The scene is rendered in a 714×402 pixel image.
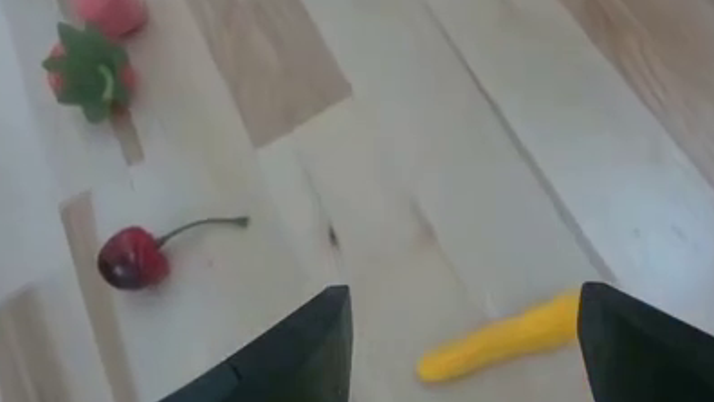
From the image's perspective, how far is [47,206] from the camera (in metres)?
0.26

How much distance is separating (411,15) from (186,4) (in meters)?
0.11

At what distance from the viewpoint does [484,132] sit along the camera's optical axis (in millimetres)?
215

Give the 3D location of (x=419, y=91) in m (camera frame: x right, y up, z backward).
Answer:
(0.025, 0.043, -0.229)

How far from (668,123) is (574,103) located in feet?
0.11

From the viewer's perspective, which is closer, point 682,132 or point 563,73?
point 682,132

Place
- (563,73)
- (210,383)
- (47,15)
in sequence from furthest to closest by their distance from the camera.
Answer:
1. (47,15)
2. (563,73)
3. (210,383)

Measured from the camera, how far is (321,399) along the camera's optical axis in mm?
82

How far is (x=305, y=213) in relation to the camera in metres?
0.23

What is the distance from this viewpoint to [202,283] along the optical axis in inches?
8.99

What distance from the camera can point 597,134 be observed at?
202 mm

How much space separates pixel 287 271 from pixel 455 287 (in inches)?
2.47

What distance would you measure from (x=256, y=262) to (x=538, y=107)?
120mm

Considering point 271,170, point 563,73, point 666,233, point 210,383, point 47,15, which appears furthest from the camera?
point 47,15

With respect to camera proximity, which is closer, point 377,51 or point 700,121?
point 700,121

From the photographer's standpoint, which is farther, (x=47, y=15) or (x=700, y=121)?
(x=47, y=15)

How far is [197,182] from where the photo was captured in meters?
0.24

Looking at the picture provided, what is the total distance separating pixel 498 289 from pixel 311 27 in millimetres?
137

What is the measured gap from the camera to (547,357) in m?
0.18

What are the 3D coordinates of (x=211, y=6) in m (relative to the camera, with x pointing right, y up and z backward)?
(-0.065, 0.089, -0.274)

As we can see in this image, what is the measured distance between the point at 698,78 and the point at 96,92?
0.23 meters

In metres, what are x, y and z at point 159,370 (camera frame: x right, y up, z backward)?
(-0.072, -0.062, -0.222)

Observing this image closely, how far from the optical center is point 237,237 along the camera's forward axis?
9.09 inches
